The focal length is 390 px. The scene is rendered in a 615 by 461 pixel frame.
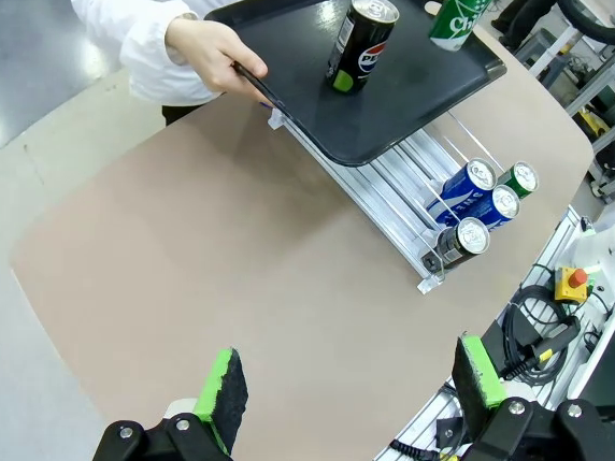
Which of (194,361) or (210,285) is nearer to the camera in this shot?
(194,361)

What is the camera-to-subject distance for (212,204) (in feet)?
1.871

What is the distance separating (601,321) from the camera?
80.1 centimetres

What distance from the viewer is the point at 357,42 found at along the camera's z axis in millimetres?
402

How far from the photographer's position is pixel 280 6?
0.497m

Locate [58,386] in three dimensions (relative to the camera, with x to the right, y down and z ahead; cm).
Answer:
(-90.9, 55.4, 113.3)

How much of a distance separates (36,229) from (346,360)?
512mm

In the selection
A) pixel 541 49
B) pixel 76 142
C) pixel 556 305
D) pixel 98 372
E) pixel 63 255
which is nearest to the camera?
pixel 98 372

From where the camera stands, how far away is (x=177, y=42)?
43.2 cm

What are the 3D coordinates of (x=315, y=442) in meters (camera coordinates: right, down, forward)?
(0.010, 0.289, 0.480)

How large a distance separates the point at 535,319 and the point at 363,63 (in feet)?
2.308

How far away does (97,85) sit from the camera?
1.603 m

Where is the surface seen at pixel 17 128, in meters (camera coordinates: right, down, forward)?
(-1.378, -0.496, 1.447)

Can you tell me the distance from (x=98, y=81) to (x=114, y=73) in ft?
0.289

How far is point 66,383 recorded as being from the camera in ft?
3.753

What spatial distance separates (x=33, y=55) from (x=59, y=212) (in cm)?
181.6

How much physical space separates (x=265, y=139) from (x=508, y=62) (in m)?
0.706

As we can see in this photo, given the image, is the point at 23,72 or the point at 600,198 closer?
the point at 23,72

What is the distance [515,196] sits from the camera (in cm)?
51.2

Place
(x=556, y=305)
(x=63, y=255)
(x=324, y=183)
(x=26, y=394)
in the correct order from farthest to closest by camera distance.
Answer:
(x=26, y=394) → (x=556, y=305) → (x=324, y=183) → (x=63, y=255)

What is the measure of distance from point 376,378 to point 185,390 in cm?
26.9

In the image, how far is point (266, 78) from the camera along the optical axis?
0.451m

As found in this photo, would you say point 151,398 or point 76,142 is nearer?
point 151,398
